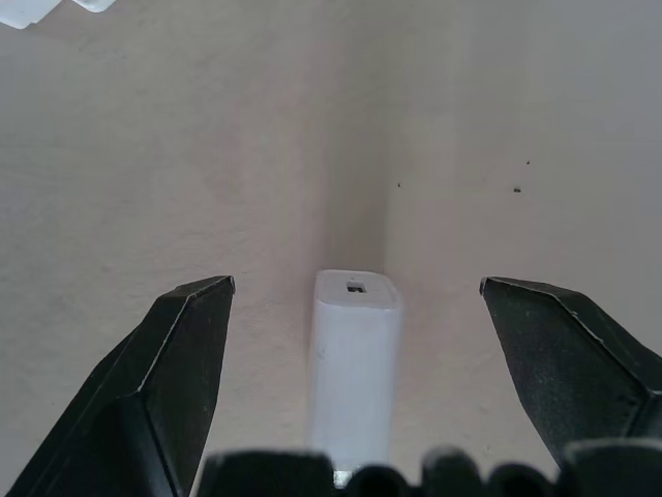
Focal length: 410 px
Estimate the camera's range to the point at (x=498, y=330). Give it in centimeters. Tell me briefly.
Estimated at 9.9 centimetres.
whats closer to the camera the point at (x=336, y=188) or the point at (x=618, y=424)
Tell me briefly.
Going with the point at (x=618, y=424).
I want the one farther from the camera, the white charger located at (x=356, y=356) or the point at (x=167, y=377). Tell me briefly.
That's the white charger located at (x=356, y=356).
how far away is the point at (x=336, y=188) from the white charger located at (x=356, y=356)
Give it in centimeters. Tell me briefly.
It comes to 5.8 centimetres.
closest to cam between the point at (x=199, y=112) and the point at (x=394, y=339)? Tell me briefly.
The point at (x=394, y=339), I think.
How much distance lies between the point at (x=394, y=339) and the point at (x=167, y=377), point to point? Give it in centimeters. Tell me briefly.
Estimated: 5.9 centimetres.
